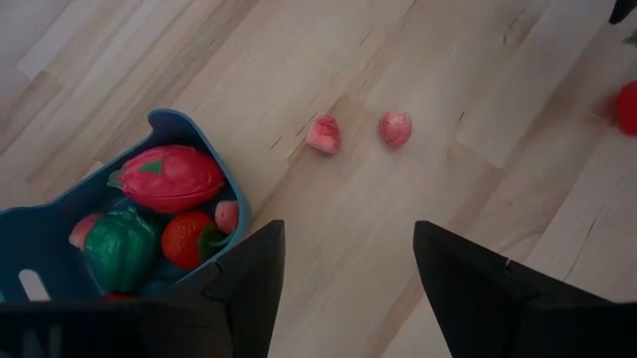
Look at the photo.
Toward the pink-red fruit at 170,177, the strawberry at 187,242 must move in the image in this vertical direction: up.
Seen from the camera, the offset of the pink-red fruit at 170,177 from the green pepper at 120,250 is 3.5 cm to the right, 4.8 cm up and 0.3 cm back.
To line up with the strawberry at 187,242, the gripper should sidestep left.
